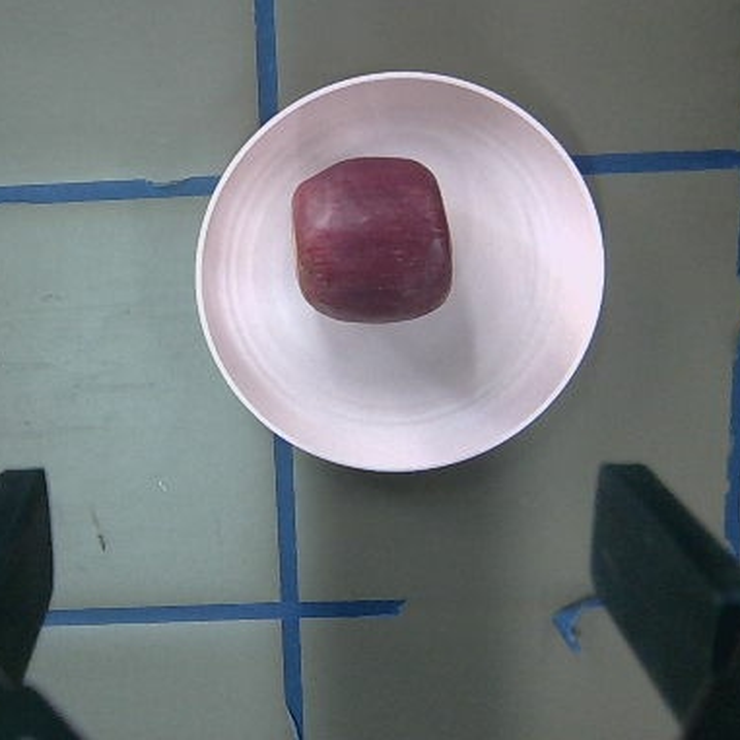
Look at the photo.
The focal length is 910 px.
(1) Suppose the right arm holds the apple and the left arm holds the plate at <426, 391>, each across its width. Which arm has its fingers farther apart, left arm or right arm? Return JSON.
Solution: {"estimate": "left arm"}
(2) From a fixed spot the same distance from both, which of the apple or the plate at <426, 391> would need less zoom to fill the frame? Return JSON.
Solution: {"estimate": "the plate"}
